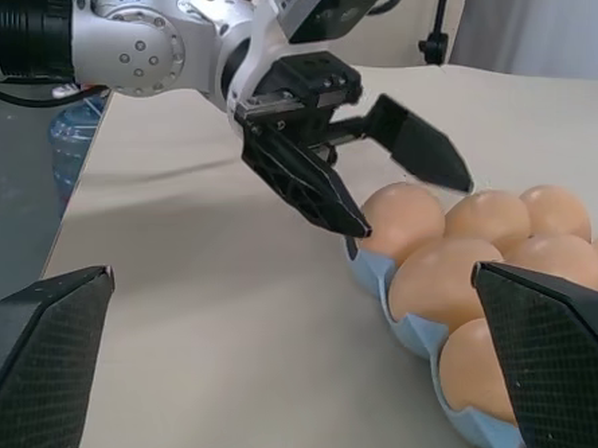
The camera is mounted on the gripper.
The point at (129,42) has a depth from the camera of 29.4 cm.
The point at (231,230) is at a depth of 31.0 cm.
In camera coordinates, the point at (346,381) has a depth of 22.2 cm.
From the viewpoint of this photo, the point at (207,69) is 31.9 cm away.
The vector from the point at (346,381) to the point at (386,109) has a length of 16.2 cm.
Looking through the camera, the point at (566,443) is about 7.5 cm away.
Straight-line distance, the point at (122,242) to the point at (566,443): 25.3 cm.
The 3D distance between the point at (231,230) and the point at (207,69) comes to 9.9 cm.
